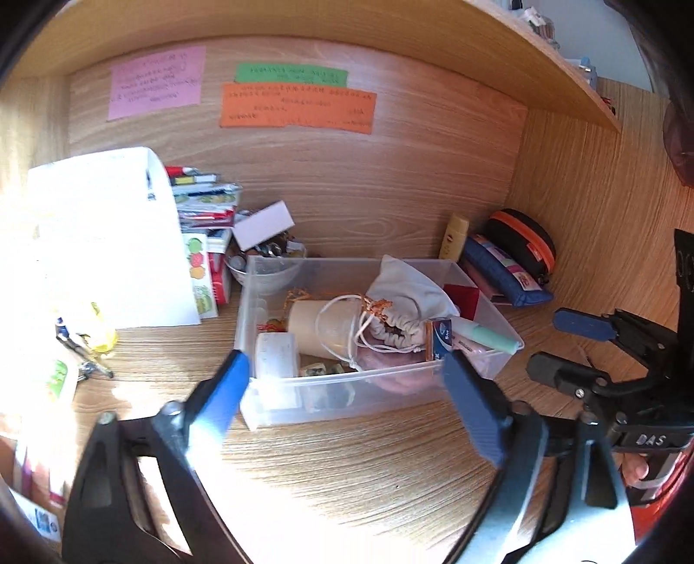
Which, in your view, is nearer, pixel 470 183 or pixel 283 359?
pixel 283 359

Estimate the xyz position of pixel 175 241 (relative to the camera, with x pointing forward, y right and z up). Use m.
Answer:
(0.223, -0.171, 0.041)

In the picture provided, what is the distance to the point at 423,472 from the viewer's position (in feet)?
0.593

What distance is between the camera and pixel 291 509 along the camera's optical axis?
0.144m

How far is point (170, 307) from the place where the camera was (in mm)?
263

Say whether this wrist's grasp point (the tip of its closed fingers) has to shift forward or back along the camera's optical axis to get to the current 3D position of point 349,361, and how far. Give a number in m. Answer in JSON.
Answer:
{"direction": "forward", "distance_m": 0.092}

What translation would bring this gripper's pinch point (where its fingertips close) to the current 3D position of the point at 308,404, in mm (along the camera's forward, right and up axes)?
(57, -30, -58)

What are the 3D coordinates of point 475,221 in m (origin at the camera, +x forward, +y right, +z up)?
(0.485, 0.255, 0.122)

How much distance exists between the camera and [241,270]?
305mm

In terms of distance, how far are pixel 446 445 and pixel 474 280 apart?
32.2 cm

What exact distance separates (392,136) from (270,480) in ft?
1.437

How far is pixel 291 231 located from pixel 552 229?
17.94 inches

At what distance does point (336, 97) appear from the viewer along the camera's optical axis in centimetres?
29.9

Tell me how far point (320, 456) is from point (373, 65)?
1.496 feet

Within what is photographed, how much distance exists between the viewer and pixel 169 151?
0.882 feet

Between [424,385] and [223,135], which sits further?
[223,135]

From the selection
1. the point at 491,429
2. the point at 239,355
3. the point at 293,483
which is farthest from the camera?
the point at 293,483

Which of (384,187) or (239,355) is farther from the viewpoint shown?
(384,187)

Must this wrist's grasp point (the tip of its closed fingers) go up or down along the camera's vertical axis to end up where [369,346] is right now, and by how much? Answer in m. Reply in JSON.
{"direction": "down", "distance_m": 0.022}

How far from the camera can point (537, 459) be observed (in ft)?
0.144

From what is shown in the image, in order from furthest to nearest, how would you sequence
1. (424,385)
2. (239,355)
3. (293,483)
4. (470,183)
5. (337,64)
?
(470,183), (337,64), (424,385), (293,483), (239,355)

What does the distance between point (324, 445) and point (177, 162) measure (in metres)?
0.376

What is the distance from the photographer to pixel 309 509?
0.480 feet

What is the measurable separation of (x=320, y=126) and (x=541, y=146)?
406mm

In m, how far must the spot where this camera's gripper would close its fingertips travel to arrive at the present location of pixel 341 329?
0.102

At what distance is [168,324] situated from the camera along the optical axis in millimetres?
274

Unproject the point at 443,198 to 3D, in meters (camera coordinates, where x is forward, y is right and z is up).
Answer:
(0.439, 0.169, 0.148)
